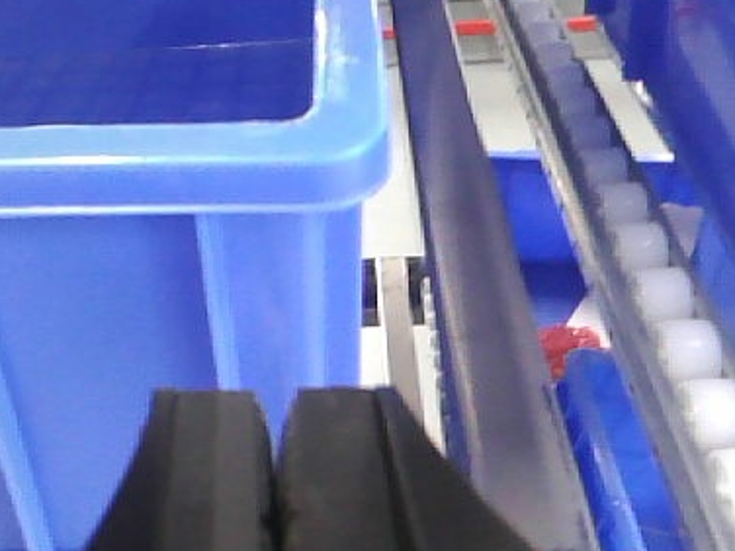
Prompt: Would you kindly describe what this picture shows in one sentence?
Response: A close-up, slightly blurry view shows a blue plastic bin on the left beside metal rails and a row of white rollers, with blue containers and a red item lower down on the right.

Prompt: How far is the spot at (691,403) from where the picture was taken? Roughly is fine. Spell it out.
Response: thirty-nine centimetres

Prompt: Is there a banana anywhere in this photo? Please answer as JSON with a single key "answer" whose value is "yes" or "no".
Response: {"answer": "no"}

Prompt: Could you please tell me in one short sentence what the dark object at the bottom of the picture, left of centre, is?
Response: It is the gripper's pair of dark fingers.

